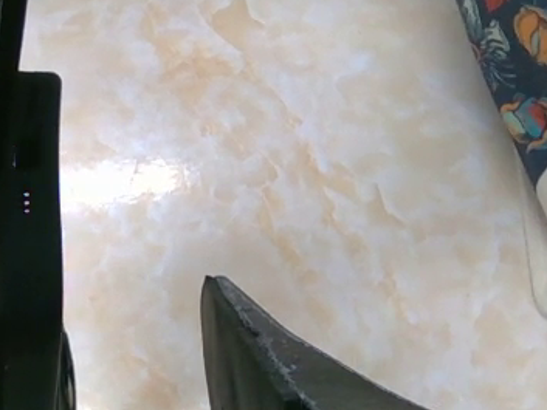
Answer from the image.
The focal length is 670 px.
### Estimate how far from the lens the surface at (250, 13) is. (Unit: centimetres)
42.8cm

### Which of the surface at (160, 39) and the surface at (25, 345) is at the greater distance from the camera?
The surface at (160, 39)

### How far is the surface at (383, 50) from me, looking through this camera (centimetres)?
42.3cm

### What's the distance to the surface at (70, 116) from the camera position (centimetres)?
39.0cm

